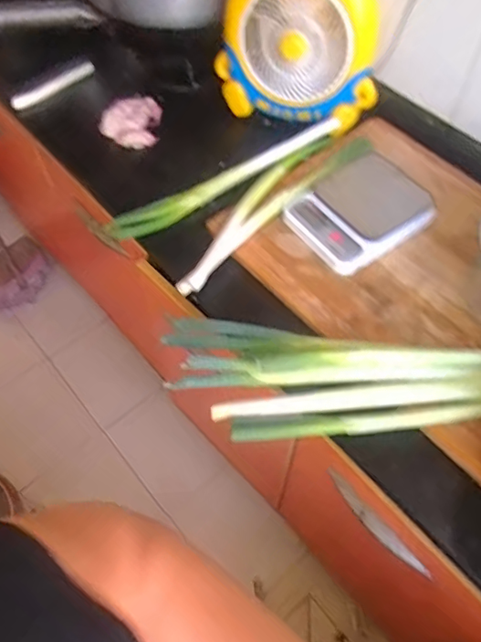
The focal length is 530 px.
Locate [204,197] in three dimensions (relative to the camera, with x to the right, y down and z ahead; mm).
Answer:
(-56, -195, 854)

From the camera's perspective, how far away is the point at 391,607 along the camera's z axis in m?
0.991

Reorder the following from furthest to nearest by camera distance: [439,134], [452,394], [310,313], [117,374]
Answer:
1. [117,374]
2. [439,134]
3. [310,313]
4. [452,394]

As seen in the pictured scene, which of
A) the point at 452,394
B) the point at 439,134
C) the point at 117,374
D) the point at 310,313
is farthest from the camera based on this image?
the point at 117,374

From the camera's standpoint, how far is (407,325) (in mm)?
730

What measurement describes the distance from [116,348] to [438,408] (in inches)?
44.69

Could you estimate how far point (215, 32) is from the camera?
0.943 metres

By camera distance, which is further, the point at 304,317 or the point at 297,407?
the point at 304,317

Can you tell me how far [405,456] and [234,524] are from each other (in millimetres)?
697

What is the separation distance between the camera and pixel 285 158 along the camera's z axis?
880 mm

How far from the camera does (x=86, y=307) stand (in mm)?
1647

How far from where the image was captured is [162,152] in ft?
3.676

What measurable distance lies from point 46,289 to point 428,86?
4.147 feet

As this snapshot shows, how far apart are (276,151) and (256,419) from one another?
0.463 meters

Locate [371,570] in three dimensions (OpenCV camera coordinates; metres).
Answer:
(0.257, 0.490, 1.034)

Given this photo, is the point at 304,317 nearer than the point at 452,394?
No

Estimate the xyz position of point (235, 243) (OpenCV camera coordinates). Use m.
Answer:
(-0.008, -0.112, 0.779)

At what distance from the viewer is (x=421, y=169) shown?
84.8 centimetres

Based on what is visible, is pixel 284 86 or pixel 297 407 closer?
pixel 297 407

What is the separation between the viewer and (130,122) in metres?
0.936

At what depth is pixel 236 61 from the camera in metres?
0.910

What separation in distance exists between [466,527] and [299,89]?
72.0 cm

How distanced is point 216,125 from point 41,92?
0.331 m
